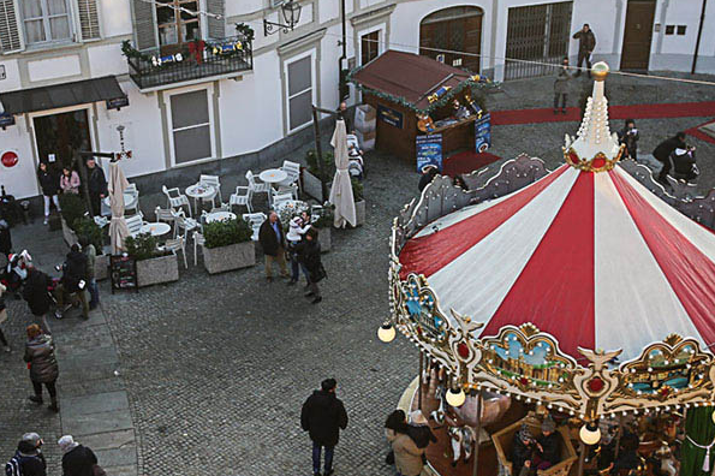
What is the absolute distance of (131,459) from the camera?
575 inches

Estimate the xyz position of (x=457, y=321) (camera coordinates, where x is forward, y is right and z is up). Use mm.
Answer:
(12253, 1151, -970)

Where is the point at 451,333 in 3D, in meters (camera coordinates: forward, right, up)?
(12.43, 1.10, -1.13)

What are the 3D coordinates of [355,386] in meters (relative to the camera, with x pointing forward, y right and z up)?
(16.16, -0.04, -2.29)

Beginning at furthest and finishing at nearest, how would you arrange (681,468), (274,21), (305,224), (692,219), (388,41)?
(388,41), (274,21), (305,224), (692,219), (681,468)

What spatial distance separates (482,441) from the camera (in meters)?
13.9

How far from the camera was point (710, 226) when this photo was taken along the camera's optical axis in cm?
1510

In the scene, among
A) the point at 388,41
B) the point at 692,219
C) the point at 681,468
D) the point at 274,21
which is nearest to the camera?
the point at 681,468

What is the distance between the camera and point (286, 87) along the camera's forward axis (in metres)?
24.6

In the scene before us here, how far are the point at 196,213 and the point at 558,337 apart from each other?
11.9 m

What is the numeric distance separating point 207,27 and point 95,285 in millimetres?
6644

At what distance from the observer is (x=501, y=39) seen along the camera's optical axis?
2957cm

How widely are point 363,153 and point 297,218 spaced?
240 inches

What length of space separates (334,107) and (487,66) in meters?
5.51

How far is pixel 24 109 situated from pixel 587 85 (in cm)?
1550

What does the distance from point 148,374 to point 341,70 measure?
11979 mm

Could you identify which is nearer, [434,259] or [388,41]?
[434,259]

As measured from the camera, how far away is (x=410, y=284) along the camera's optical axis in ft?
42.5

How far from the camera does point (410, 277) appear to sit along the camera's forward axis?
12.9 metres

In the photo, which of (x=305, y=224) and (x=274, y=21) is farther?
(x=274, y=21)

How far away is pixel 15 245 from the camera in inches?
826

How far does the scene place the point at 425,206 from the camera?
15207mm
